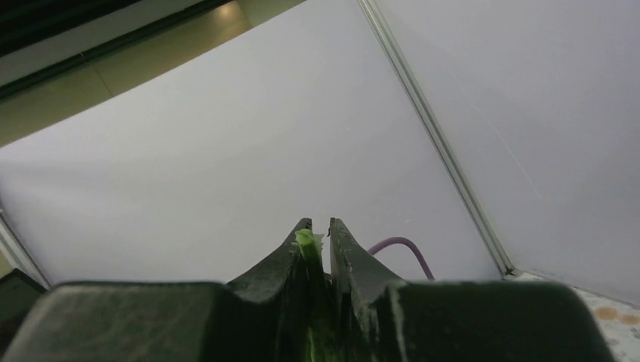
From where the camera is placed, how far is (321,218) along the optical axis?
0.869 metres

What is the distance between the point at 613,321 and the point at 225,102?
0.958 meters

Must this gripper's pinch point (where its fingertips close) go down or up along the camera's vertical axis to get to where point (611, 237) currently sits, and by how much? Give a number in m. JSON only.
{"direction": "down", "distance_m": 0.082}

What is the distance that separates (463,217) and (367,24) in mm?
613

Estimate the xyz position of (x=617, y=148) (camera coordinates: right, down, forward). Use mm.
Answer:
(477, -59, 522)

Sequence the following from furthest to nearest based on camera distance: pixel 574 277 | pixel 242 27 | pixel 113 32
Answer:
pixel 242 27 > pixel 113 32 > pixel 574 277

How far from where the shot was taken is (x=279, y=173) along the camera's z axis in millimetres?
846

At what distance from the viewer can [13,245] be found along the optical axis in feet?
2.380

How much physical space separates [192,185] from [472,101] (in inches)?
27.41

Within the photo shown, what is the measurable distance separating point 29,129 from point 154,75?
824 mm

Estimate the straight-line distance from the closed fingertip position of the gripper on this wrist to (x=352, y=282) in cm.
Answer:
7.3

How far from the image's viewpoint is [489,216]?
0.925 metres

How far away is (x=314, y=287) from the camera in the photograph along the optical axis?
0.356 feet

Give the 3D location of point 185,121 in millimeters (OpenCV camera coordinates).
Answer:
(-339, -155, 800)

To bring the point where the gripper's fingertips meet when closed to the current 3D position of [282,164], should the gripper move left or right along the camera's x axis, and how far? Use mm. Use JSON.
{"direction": "left", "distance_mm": 104}

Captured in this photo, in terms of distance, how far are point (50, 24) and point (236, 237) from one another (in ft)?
6.458

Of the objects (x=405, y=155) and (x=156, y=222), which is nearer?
(x=156, y=222)

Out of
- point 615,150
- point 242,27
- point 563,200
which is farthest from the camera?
point 242,27

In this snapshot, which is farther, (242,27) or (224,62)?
(242,27)

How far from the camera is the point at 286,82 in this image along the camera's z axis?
2.787 ft

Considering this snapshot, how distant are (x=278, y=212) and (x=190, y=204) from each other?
0.715 feet

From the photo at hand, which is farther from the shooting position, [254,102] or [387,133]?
[387,133]

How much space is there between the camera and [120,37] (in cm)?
208.1

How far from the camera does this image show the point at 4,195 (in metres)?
0.726

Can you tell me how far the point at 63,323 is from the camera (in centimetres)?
3.1

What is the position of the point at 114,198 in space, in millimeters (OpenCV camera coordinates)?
(-496, 33, 769)

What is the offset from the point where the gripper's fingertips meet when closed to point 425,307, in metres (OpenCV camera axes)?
(0.011, -0.006, -0.117)
